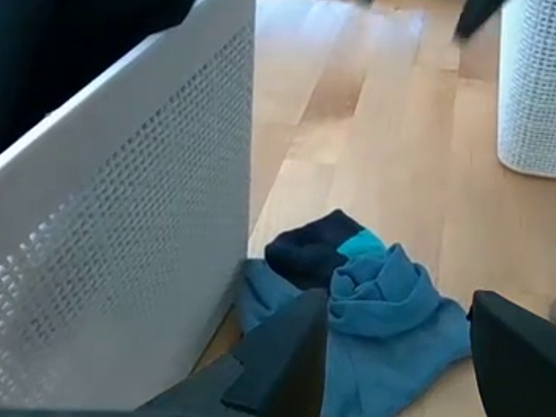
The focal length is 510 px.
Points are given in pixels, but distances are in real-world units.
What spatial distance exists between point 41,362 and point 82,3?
0.107 meters

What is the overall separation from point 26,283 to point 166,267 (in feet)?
0.284

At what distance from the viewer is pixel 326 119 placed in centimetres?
48.7

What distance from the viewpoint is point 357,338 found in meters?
0.295

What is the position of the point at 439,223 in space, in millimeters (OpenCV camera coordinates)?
(124, 11, 380)

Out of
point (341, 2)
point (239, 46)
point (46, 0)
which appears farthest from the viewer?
point (341, 2)

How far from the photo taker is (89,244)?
0.551ft

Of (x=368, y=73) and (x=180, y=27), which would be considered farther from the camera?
(x=368, y=73)

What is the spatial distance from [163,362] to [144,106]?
0.150 metres

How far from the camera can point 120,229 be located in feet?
0.598

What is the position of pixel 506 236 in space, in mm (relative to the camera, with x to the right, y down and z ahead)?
(171, 21, 366)

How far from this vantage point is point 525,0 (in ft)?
1.051

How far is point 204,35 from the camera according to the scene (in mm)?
185

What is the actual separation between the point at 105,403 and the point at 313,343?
0.543 ft

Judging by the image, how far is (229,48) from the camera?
0.684ft

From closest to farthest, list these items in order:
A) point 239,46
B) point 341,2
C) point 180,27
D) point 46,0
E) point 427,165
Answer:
point 46,0 → point 180,27 → point 239,46 → point 427,165 → point 341,2

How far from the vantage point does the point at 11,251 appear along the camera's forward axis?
135 mm

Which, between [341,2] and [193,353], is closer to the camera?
[193,353]

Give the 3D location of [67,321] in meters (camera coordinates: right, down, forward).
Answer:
(-0.067, 0.037, 0.172)

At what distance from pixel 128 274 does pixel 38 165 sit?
7.7 centimetres

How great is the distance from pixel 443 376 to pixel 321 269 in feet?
0.335

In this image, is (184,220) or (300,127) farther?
(300,127)

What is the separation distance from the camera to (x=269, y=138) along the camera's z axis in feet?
1.556
